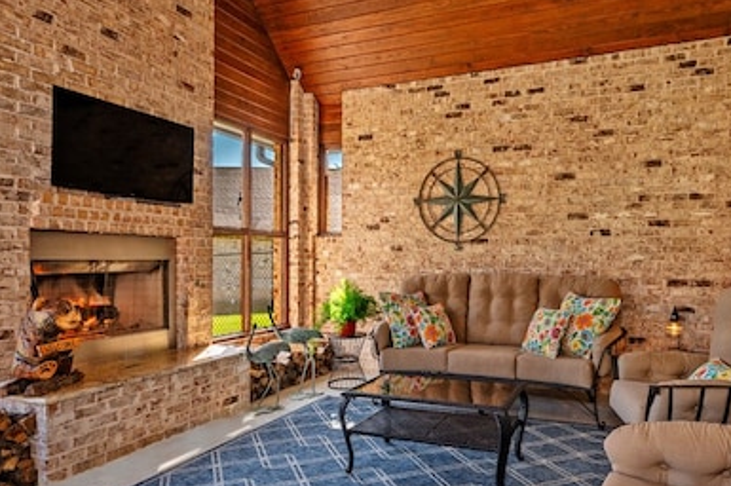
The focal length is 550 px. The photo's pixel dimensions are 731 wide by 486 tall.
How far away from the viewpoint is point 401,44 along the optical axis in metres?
5.86

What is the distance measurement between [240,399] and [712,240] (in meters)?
4.39

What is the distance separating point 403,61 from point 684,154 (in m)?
2.99

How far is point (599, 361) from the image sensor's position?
407 cm

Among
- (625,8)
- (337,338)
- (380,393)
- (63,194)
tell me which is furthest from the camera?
(337,338)

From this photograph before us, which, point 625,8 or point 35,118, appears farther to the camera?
point 625,8

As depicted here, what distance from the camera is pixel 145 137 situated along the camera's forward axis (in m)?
4.59

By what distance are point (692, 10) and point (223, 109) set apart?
4.43 m

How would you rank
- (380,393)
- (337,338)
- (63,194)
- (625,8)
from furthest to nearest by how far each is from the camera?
(337,338)
(625,8)
(63,194)
(380,393)

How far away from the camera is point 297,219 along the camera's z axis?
6.56 m

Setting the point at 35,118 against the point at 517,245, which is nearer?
the point at 35,118

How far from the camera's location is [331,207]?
683 cm

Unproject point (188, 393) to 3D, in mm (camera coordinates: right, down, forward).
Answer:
(-1268, 1122, 4203)

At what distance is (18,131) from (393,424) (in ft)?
9.61

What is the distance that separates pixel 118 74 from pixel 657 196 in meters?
4.63

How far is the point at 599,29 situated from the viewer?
5.06 metres

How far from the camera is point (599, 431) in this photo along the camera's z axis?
370 centimetres

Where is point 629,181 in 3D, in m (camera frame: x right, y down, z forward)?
(2.55, -0.59, 5.07)

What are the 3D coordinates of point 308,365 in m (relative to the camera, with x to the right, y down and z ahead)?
(-0.54, 1.24, 5.61)

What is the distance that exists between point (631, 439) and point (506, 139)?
13.9ft

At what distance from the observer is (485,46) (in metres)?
5.59

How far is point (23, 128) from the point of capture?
149 inches

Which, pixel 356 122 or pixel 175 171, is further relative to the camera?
pixel 356 122
